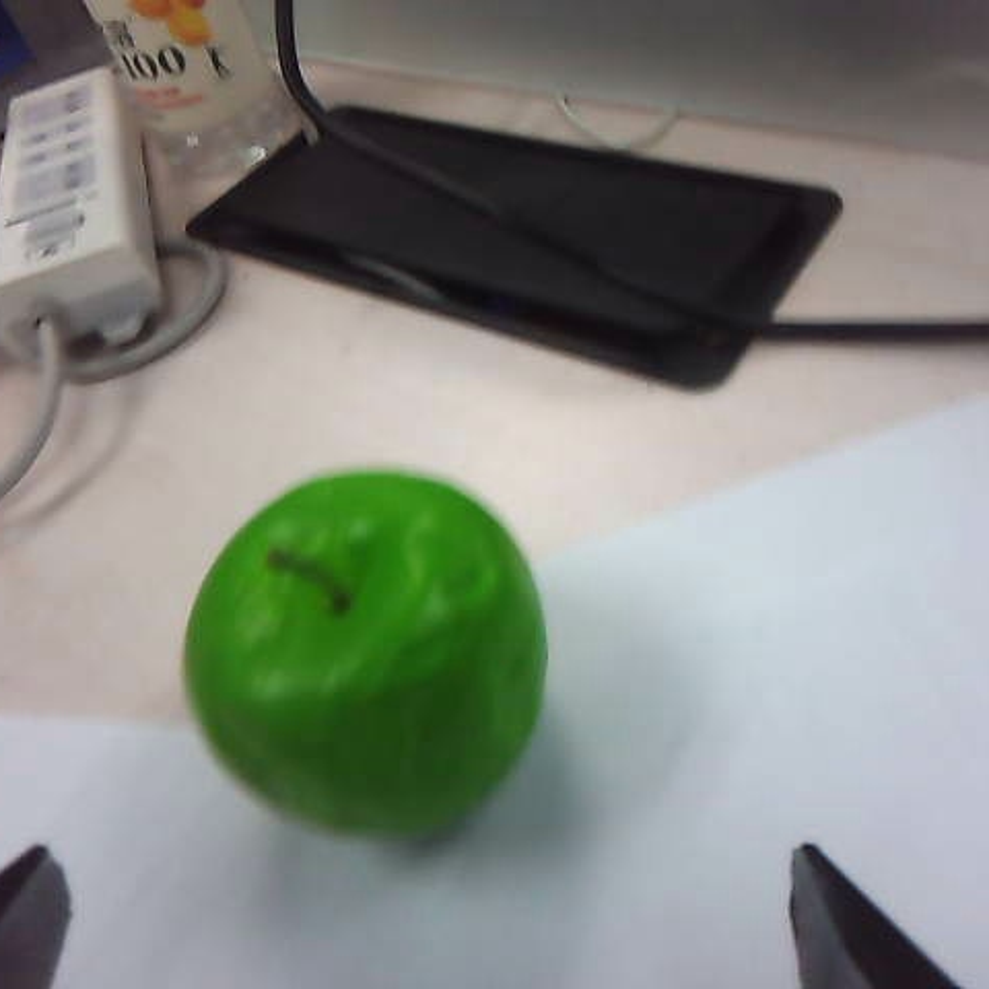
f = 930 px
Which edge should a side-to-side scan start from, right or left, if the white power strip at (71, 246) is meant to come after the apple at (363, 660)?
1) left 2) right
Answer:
2
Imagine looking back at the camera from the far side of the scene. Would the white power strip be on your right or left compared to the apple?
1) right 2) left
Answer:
1
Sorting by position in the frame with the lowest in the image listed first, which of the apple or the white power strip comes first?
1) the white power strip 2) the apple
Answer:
2
